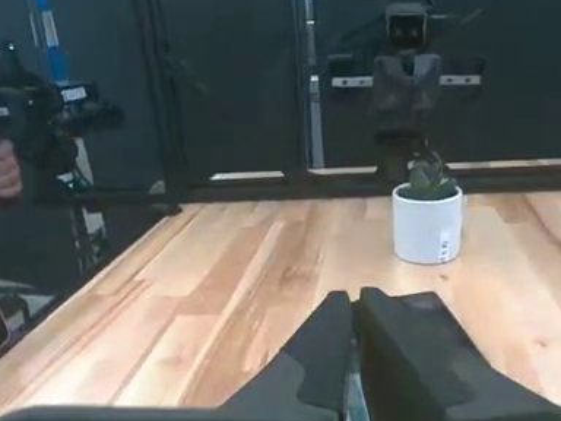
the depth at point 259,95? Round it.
The depth is 141 cm.
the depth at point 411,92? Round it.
The depth is 51 cm.
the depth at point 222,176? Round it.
The depth is 86 cm.
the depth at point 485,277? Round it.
The depth is 47 cm.
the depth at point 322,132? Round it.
The depth is 141 cm.
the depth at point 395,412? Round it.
The depth is 7 cm.
